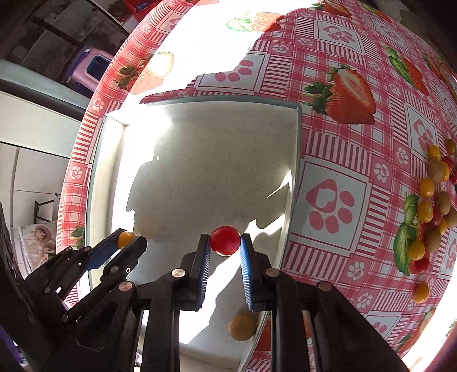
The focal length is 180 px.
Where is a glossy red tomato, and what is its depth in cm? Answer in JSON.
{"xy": [225, 240], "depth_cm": 11.5}
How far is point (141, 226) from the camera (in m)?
0.173
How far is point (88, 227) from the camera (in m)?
0.161
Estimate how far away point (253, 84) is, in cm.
15.5
